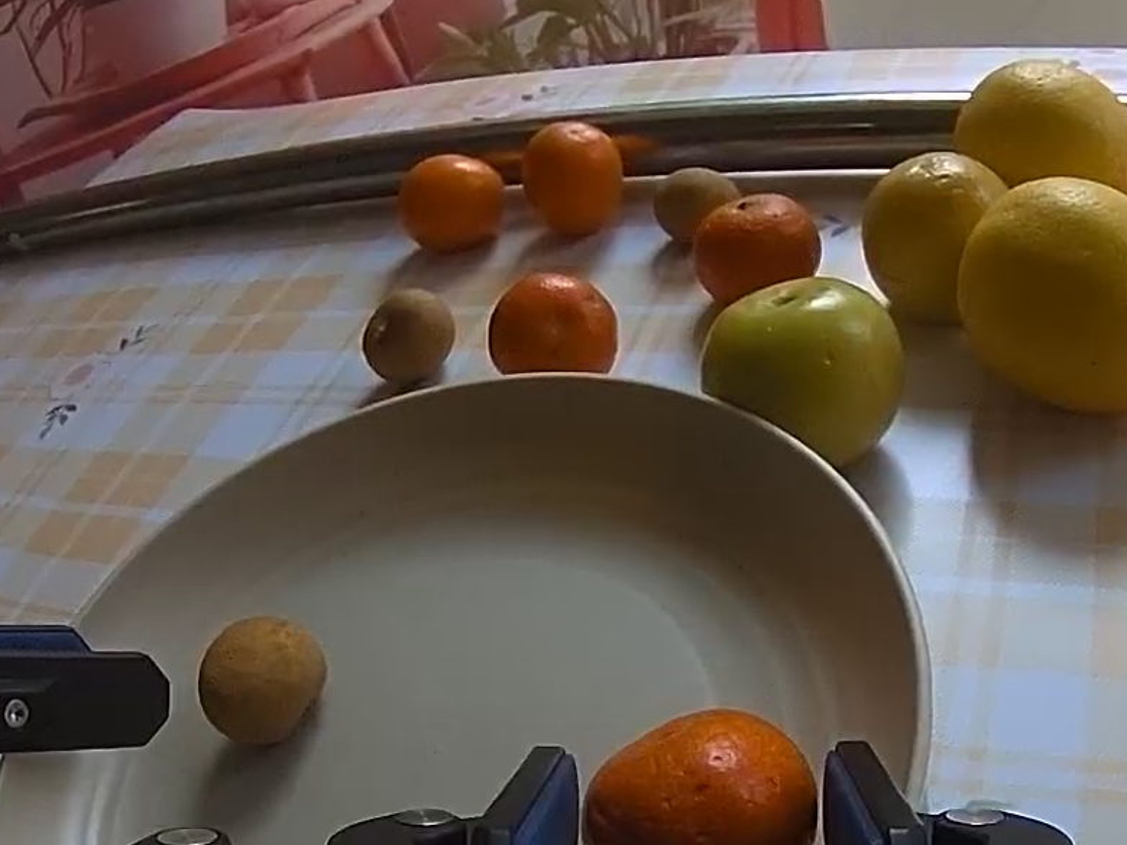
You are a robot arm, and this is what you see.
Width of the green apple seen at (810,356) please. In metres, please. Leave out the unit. 0.046
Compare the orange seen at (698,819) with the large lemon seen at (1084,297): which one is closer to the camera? orange
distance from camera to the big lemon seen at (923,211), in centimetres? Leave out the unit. 27.8
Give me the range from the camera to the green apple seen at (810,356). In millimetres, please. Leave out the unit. 241
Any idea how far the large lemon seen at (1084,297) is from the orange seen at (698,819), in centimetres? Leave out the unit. 15.9
